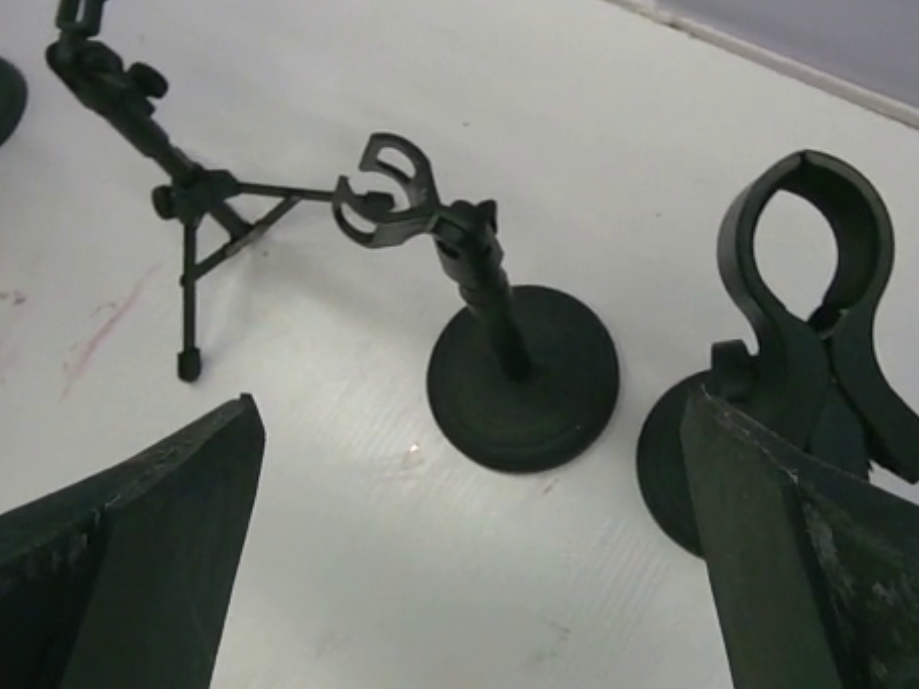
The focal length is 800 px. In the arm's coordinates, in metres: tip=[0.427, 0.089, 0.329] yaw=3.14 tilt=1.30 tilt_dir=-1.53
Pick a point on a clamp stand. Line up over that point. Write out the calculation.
Clamp stand: at (524, 368)
Going straight down, the gripper lands at: (585, 583)
Error right in the image ≈ -0.027 m
Error up in the image ≈ 0.114 m
Image right, in the arm's axes = (cos(yaw), sin(yaw)) = (cos(3.14), sin(3.14)) = (-1.000, 0.002)
Image up, in the arm's axes = (-sin(yaw), cos(yaw)) = (-0.002, -1.000)
Move = error right * image right + error up * image up = -0.027 * (-1.000, 0.002) + 0.114 * (-0.002, -1.000) = (0.027, -0.114) m
Target = tip + move = (0.427, 0.089) + (0.027, -0.114) = (0.454, -0.025) m
Length of the move = sqrt(0.027^2 + (-0.114)^2) = 0.117 m
Lined up already (within 0.02 m)? 0.117 >= 0.02, so no
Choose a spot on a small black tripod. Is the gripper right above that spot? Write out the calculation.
Small black tripod: at (120, 93)
Going straight down, the gripper lands at: (585, 583)
Error right in the image ≈ -0.210 m
Error up in the image ≈ 0.222 m
Image right, in the arm's axes = (cos(yaw), sin(yaw)) = (cos(3.14), sin(3.14)) = (-1.000, 0.002)
Image up, in the arm's axes = (-sin(yaw), cos(yaw)) = (-0.002, -1.000)
Move = error right * image right + error up * image up = -0.210 * (-1.000, 0.002) + 0.222 * (-0.002, -1.000) = (0.210, -0.222) m
Target = tip + move = (0.427, 0.089) + (0.210, -0.222) = (0.637, -0.133) m
Length of the move = sqrt(0.210^2 + (-0.222)^2) = 0.306 m
Lined up (within 0.02 m)? 0.306 >= 0.02, so no
